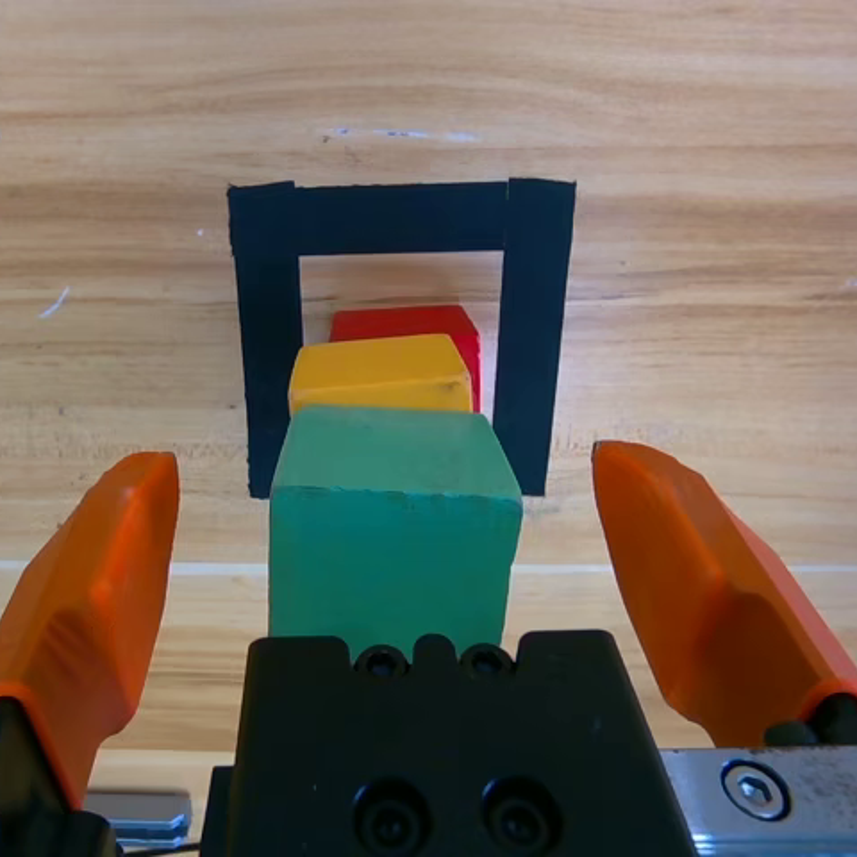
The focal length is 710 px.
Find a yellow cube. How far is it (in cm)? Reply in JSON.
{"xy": [381, 374], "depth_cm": 15.5}
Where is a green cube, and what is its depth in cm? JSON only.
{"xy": [393, 538], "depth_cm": 11.4}
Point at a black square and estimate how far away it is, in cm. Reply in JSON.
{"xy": [399, 218], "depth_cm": 21.1}
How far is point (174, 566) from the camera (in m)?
0.26
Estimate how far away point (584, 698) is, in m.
0.07
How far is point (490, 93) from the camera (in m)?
0.20
